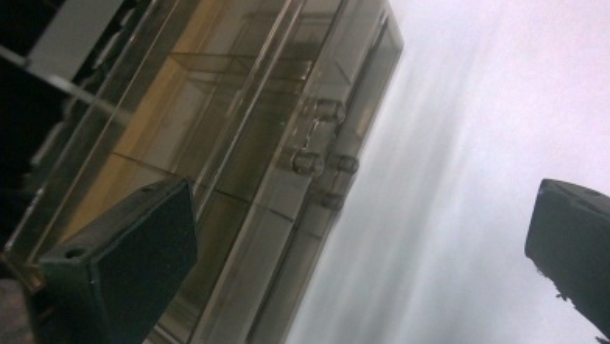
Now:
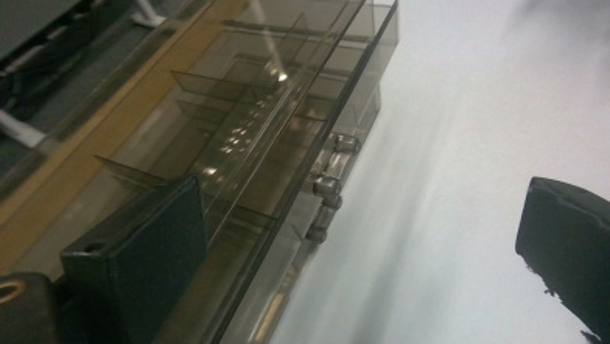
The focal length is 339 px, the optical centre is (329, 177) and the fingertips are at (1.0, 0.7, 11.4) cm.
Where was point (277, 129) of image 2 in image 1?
[248, 107]
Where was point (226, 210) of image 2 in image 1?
[212, 195]
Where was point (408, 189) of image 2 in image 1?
[437, 138]
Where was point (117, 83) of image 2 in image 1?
[124, 76]
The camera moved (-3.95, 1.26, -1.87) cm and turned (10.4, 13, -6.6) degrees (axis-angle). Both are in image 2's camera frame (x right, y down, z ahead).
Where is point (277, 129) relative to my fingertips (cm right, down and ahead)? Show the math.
Match in image 1: (248, 107)
Lens distortion: small
With the camera's turn undone = (248, 107) rotated by (-10.4, -13, 6.6) degrees = (169, 153)
Parallax in x = 169 - 277 = -108 px
Pixels from centre = 169 - 329 = -160 px
Depth = (focal length * move right - pixels from centre * move ahead) / parallax = (339 * (-3.95) - (-160) * (-1.87)) / (-108) = (-1339.05 - 299.2) / (-108) = -1638.25 / (-108) = 15.2 cm
Right of the camera = (x - centre x) * depth / focal length = (277 - 329) * 15.2 / 339 = -2.3 cm
Down from the camera = (y - centre y) * depth / focal length = (129 - 177) * 15.2 / 339 = -2.2 cm
Offset = (right, down, depth) - fingertips = (-2.3, -2.2, 15.2) - (1.0, 0.7, 11.4) = (-3.3, -2.9, 3.8) cm
Between the fingers? no
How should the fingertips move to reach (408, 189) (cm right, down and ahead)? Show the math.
Match in image 1: (437, 138)
Lens distortion: small
With the camera's turn undone = (437, 138) rotated by (-10.4, -13, 6.6) degrees = (357, 208)
Parallax in x = 357 - 408 = -51 px
Pixels from centre = 357 - 329 = 28 px
Depth = (focal length * move right - pixels from centre * move ahead) / parallax = (339 * (-3.95) - 28 * (-1.87)) / (-51) = (-1339.05 - (-52.36)) / (-51) = -1286.69 / (-51) = 25.2 cm
Right of the camera = (x - centre x) * depth / focal length = (408 - 329) * 25.2 / 339 = 5.9 cm
Down from the camera = (y - centre y) * depth / focal length = (189 - 177) * 25.2 / 339 = 0.9 cm
Offset = (right, down, depth) - fingertips = (5.9, 0.9, 25.2) - (1.0, 0.7, 11.4) = (4.9, 0.2, 13.8) cm
Between the fingers? no
